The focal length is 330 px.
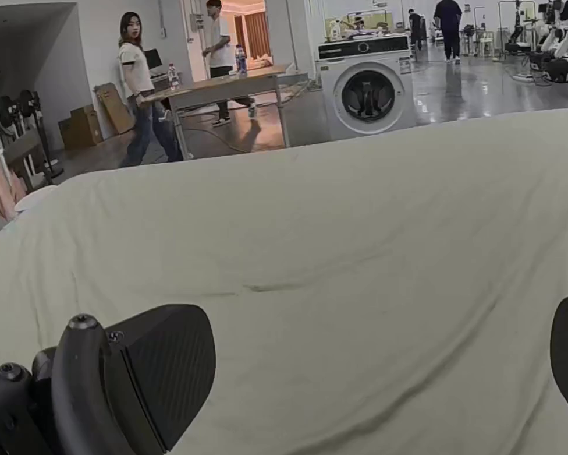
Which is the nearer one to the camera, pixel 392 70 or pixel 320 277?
pixel 320 277

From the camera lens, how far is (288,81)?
20.895 ft

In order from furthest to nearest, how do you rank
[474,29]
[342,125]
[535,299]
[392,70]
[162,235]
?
[474,29]
[342,125]
[392,70]
[162,235]
[535,299]

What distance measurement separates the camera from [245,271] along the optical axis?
51.4 cm

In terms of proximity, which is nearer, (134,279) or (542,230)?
(542,230)

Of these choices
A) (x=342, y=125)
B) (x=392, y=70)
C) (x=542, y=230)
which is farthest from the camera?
(x=342, y=125)

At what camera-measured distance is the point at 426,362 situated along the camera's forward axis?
1.009ft

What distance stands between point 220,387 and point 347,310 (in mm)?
175

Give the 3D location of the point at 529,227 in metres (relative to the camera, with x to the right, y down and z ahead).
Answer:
(0.363, 0.018, 0.407)

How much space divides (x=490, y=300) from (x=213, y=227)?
19.58 inches

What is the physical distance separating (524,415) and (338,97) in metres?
2.009

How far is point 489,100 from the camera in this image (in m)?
3.018

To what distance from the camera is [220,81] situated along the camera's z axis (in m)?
1.851

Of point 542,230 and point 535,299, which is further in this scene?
point 542,230

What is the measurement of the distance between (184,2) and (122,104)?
238.6cm

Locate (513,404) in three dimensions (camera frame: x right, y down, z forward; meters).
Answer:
(0.188, 0.179, 0.232)

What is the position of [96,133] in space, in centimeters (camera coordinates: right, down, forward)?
(-316.9, -128.1, 490.8)

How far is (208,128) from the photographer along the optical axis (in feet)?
14.465

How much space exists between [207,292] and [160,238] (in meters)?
0.222

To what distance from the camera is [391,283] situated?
1.360 feet

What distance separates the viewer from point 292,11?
5.723m

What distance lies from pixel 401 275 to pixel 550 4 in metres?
5.918

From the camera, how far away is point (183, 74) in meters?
6.153
